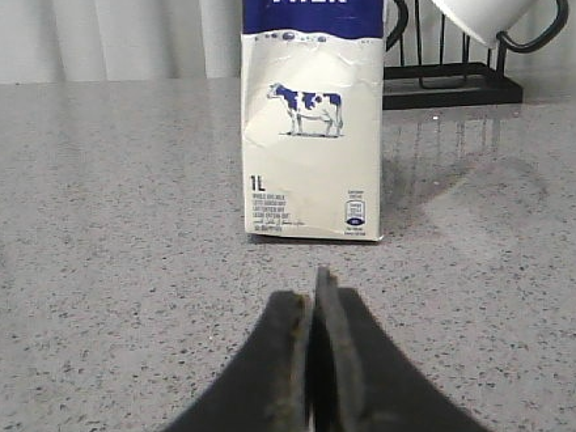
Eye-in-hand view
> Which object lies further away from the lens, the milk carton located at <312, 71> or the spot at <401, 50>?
the spot at <401, 50>
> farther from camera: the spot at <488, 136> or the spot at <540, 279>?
the spot at <488, 136>
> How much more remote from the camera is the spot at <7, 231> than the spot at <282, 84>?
approx. 7.6 cm
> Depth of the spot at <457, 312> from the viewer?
approx. 28.5 cm
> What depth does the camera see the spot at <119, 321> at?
approx. 29.6 cm
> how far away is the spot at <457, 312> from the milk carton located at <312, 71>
approx. 13.3 cm
